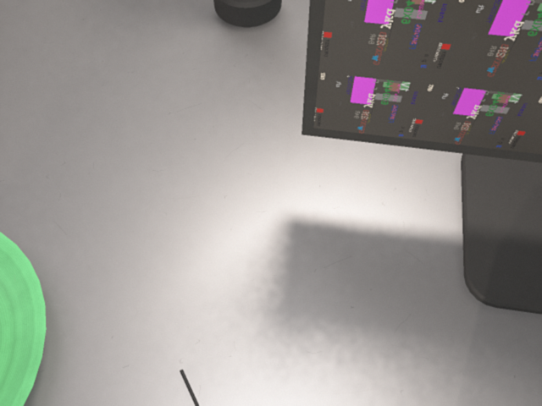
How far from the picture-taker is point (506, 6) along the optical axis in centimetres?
28.7

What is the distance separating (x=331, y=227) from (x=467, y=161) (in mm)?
146

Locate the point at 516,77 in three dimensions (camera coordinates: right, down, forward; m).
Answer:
(0.152, -0.078, 0.329)

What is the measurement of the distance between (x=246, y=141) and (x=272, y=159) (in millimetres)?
34

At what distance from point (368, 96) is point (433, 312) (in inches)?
7.62

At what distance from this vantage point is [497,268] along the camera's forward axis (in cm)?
45.0

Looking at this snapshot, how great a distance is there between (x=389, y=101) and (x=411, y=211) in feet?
0.510

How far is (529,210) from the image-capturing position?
478mm

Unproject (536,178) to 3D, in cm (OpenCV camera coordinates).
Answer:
(24.7, -2.2, 49.5)

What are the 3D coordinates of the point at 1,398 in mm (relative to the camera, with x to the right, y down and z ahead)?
(-201, 146, 397)

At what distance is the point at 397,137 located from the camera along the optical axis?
1.303ft

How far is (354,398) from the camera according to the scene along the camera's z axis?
40.9 centimetres

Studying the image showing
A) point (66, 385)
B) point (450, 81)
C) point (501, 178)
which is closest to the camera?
point (450, 81)

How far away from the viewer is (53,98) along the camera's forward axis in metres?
0.564

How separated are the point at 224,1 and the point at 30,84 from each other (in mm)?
230

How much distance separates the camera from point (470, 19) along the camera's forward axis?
0.298 m

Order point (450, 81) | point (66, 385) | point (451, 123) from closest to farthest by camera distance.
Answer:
point (450, 81)
point (451, 123)
point (66, 385)

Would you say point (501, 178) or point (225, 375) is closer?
point (225, 375)

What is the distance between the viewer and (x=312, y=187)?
1.656 feet

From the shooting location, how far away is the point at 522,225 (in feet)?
1.544

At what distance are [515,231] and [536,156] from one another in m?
0.098

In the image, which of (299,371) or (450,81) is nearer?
(450,81)
